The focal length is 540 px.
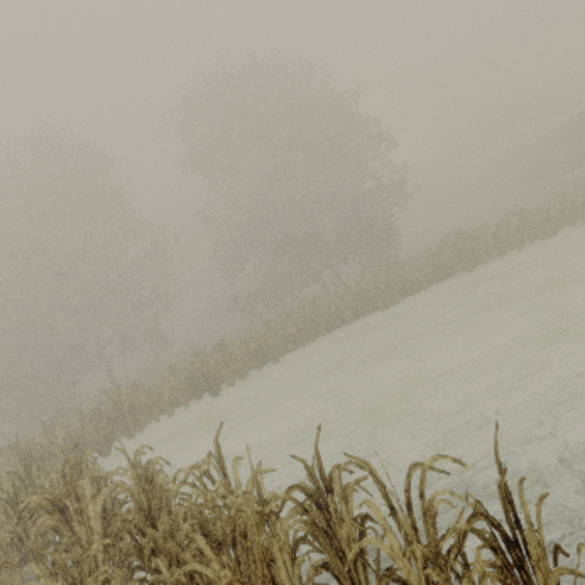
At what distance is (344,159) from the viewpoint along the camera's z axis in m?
33.6

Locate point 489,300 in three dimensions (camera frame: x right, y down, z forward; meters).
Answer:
(6.86, 0.23, 18.60)

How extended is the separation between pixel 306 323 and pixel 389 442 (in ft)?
46.9

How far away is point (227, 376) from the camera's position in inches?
819

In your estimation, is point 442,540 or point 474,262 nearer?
point 442,540

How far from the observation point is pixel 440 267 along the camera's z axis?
81.3 feet

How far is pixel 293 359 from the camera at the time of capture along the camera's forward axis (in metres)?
22.4

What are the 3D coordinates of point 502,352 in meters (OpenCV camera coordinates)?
(4.63, 1.29, 11.78)

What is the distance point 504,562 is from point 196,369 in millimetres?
19345

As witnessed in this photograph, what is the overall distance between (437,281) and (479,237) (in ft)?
9.56

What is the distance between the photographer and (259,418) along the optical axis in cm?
1543

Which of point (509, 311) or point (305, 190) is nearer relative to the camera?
point (509, 311)

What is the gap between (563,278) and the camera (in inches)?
668

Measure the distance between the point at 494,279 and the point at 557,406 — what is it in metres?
14.5

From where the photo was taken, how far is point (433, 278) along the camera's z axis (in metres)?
25.5

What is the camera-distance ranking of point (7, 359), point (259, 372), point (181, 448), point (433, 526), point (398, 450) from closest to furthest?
point (433, 526)
point (398, 450)
point (181, 448)
point (259, 372)
point (7, 359)

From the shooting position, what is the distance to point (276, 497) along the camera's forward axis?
4.13m

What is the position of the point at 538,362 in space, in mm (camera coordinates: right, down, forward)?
(4612, 1294, 10033)

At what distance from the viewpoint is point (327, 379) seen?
17.0m

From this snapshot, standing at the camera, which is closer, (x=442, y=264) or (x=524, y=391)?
(x=524, y=391)

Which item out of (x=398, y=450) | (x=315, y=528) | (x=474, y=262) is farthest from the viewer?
(x=474, y=262)
